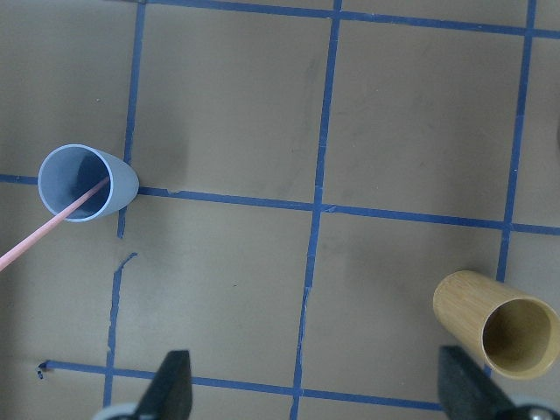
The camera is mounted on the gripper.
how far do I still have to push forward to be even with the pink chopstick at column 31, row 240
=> Still 21.8 cm.
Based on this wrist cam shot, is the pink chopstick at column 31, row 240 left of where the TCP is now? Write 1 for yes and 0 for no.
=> 1
